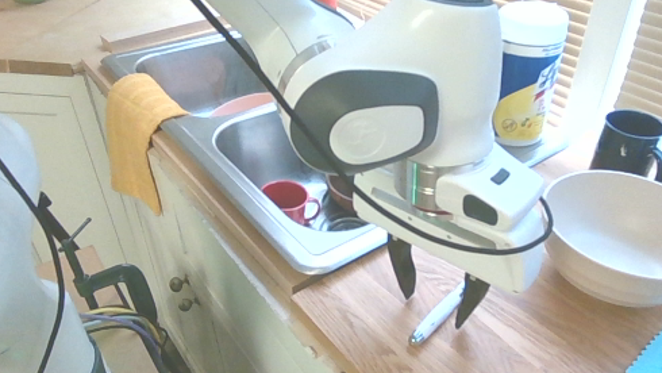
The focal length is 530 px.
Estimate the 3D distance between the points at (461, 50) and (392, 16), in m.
0.054
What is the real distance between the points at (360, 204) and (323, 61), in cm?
22.1
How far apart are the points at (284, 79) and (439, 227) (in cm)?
20.2
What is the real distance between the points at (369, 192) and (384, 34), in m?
0.205
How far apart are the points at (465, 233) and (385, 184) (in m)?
0.091
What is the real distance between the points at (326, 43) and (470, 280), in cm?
26.4
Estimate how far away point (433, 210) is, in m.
0.474
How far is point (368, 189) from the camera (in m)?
0.543
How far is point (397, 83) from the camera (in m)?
0.366
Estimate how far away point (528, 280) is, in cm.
45.8
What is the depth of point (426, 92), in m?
0.373
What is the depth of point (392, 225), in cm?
54.2
